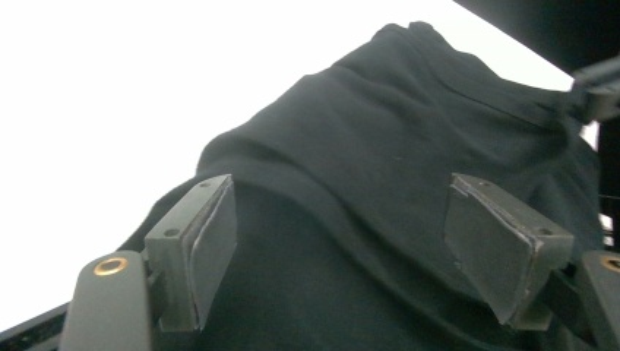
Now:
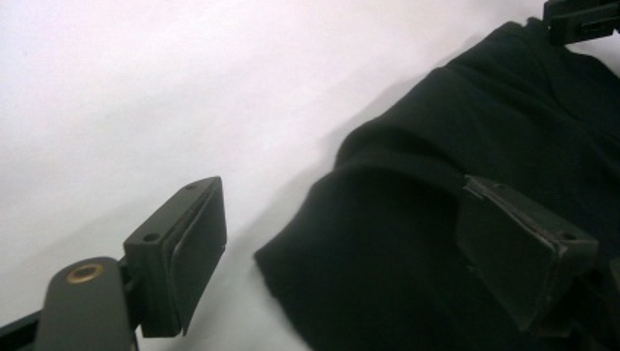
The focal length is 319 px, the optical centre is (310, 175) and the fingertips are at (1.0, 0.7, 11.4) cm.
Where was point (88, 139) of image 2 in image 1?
out of view
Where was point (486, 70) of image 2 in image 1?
[361, 71]
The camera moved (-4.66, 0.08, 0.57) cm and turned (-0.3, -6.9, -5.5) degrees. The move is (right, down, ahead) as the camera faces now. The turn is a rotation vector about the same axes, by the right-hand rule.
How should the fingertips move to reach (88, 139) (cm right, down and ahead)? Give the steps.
Match in image 1: out of view, so can't triangulate
Depth ~ 13.0 cm
Right of the camera ~ -9.2 cm
Down from the camera ~ -1.5 cm
Offset = (right, down, depth) - fingertips = (-9.2, -1.5, 13.0) - (1.0, 0.7, 11.4) = (-10.2, -2.2, 1.6) cm
If I closed now, would that point be between the fingertips? no
